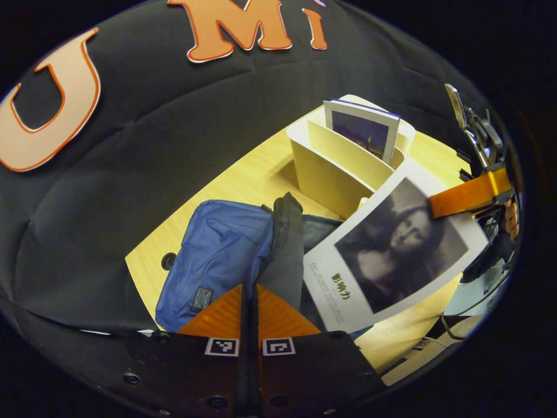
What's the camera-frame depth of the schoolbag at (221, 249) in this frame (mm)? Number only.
322

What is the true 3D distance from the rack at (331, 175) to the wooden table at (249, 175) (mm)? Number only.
291

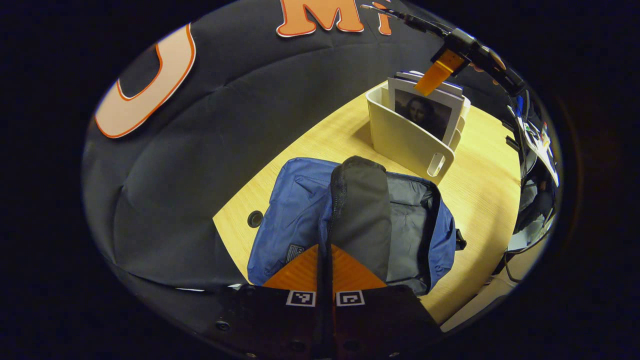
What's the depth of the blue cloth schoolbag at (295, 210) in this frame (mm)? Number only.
303

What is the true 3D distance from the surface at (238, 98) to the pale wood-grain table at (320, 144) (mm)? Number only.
304

